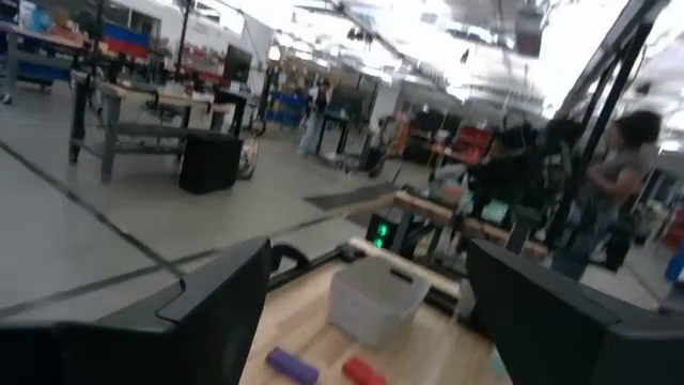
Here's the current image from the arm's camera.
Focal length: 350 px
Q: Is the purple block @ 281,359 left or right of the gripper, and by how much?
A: left 10 cm
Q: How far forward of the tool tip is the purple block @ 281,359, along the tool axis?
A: 28 cm
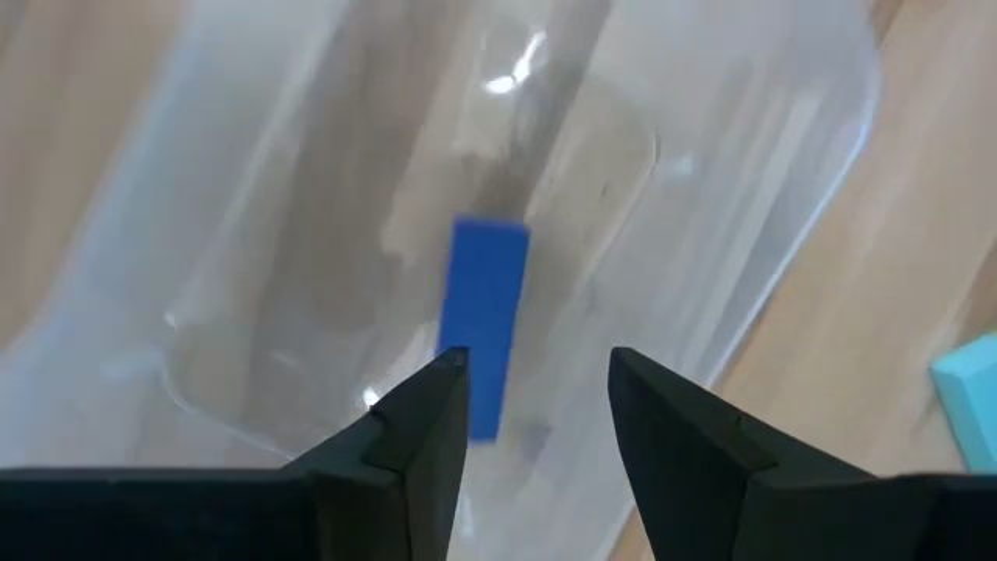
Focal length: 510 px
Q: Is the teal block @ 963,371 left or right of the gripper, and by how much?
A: right 18 cm
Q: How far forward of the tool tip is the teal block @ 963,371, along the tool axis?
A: 9 cm
